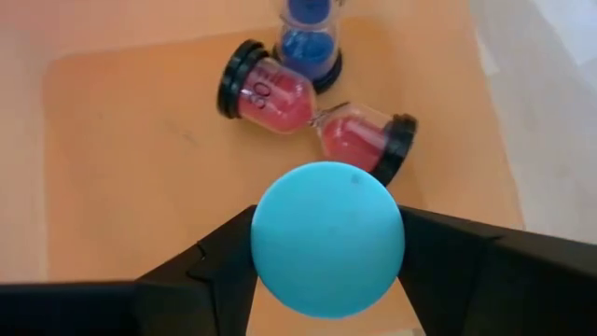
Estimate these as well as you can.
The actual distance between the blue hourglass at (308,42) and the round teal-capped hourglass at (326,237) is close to 11.9 centimeters.
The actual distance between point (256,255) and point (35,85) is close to 21.0 centimeters.
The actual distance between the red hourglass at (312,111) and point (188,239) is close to 10.6 centimeters.
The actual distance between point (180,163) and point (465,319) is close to 17.0 centimeters.
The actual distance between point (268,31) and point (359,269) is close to 17.4 centimeters.
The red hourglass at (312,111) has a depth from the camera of 16.7 centimeters.
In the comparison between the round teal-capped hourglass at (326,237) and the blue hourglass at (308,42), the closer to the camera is the round teal-capped hourglass.
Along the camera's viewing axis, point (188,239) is 18.4 centimeters out.
